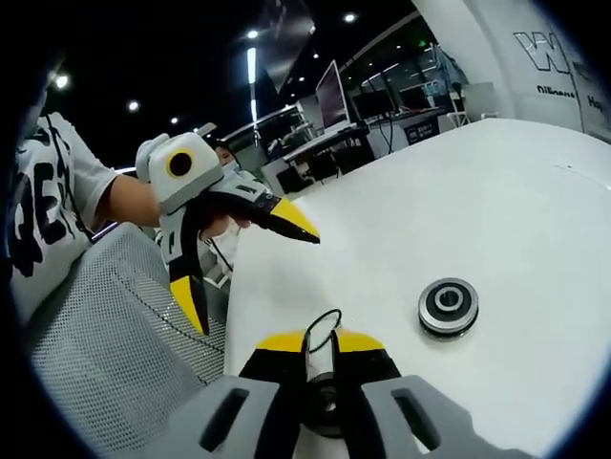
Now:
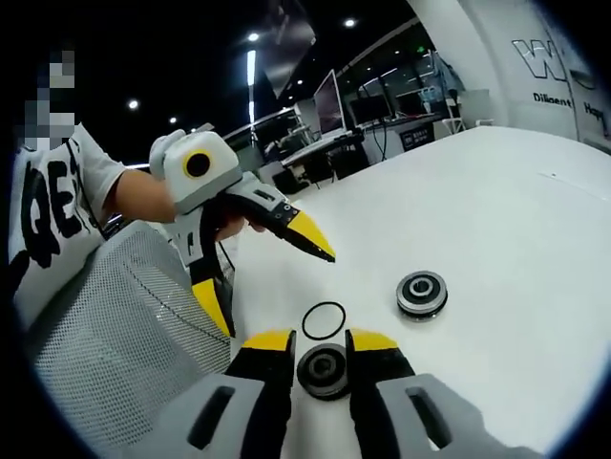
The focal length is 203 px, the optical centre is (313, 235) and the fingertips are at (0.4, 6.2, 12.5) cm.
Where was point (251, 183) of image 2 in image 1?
[234, 179]
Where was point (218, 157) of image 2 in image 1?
[199, 155]
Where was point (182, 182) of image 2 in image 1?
[166, 182]
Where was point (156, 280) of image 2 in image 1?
[142, 286]
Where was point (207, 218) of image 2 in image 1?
[190, 217]
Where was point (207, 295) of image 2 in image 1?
[184, 294]
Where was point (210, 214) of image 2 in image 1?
[193, 213]
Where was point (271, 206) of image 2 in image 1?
[253, 197]
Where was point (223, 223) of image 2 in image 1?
[209, 221]
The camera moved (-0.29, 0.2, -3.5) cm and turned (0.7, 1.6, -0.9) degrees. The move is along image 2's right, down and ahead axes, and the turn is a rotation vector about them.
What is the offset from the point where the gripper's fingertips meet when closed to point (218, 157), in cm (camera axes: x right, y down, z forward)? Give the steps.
In image 1: (199, 155)
Lens distortion: too large to triangulate
Depth by eye ≈ 16.0 cm
Right of the camera ≈ -8.7 cm
Down from the camera ≈ -7.1 cm
From the fingertips = (right, down, depth) - fingertips = (-8.7, -7.1, 16.0) - (0.4, 6.2, 12.5) = (-9.1, -13.3, 3.5) cm
Between the fingers? no
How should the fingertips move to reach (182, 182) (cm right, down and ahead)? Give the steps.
In image 1: (166, 182)
Lens distortion: too large to triangulate
Depth by eye ≈ 14.9 cm
Right of the camera ≈ -11.7 cm
Down from the camera ≈ -4.7 cm
From the fingertips = (right, down, depth) - fingertips = (-11.7, -4.7, 14.9) - (0.4, 6.2, 12.5) = (-12.1, -10.9, 2.4) cm
Between the fingers? no
